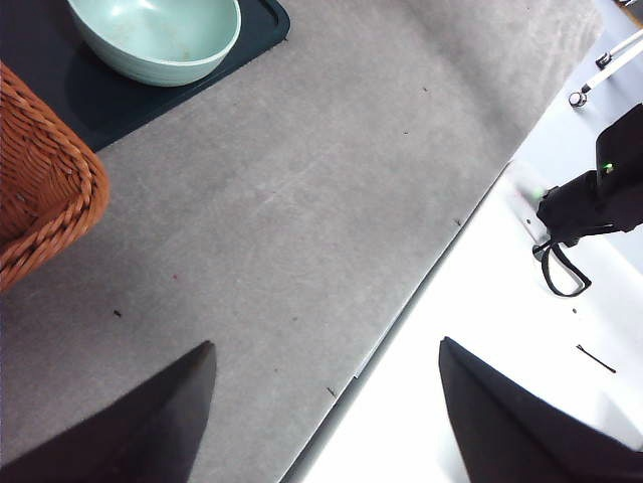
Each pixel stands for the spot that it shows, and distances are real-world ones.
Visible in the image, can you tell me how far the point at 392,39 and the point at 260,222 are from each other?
0.292 metres

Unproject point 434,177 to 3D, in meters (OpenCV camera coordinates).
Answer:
(0.108, -0.066, 0.469)

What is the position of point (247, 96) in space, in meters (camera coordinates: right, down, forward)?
(-0.072, -0.128, 0.402)

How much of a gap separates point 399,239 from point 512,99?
11.61 inches

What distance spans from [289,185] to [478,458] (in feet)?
1.022

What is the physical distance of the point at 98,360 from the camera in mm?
281

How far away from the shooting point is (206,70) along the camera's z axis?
35.6 centimetres

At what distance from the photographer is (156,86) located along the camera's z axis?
14.20 inches

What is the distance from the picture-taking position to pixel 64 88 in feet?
1.077

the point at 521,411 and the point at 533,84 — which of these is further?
the point at 533,84

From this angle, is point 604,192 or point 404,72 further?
point 404,72

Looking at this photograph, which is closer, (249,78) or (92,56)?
(92,56)

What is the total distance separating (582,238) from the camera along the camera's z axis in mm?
534

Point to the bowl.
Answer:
[156,35]

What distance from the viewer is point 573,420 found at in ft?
0.266

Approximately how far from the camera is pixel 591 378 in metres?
0.461

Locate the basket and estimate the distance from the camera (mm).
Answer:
(40,191), 278 mm

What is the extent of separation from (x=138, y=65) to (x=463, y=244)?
32.3 cm

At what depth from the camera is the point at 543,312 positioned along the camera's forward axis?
465 mm
